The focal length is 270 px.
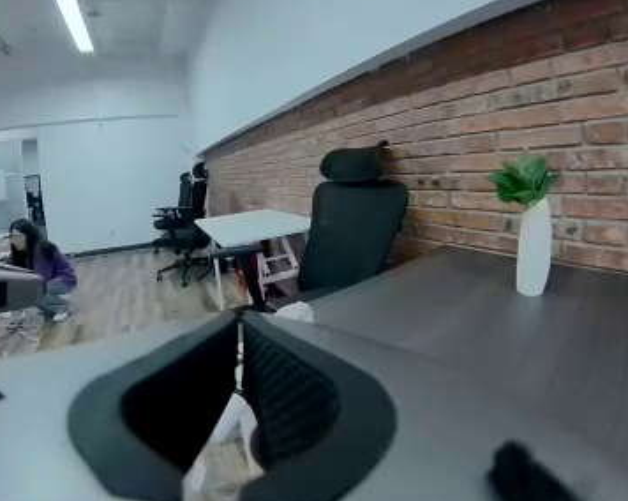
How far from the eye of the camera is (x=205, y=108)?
9.029 feet

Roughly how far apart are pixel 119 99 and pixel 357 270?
4.268 m

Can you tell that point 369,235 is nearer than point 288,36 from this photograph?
Yes

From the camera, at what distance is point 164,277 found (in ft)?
8.806

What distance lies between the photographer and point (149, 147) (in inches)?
132.46

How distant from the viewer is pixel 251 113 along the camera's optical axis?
5.616 feet

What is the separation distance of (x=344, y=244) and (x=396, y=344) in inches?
25.31

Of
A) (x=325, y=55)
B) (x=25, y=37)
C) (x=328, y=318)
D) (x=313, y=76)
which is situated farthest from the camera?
(x=25, y=37)

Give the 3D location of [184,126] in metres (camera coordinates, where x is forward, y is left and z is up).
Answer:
(3.565, 2.025, 1.956)

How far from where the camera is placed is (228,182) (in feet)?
9.704

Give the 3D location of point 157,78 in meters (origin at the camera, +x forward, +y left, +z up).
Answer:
(3.105, 2.383, 2.679)

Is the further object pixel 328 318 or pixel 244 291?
pixel 244 291

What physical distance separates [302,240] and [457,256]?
97.5cm

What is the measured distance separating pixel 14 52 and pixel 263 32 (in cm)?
434.3

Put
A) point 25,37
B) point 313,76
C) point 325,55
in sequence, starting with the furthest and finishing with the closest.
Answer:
point 25,37
point 313,76
point 325,55

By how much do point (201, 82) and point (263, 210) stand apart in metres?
2.076

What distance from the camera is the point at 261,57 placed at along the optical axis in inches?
54.93

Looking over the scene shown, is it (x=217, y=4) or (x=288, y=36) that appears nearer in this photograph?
(x=288, y=36)

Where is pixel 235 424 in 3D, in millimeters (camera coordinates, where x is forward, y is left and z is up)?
(334, 91, -238)

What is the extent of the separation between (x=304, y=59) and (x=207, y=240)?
2161 millimetres

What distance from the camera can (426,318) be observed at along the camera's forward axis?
1.830 feet

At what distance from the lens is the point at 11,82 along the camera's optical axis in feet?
5.871

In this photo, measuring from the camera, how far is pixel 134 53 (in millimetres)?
2762
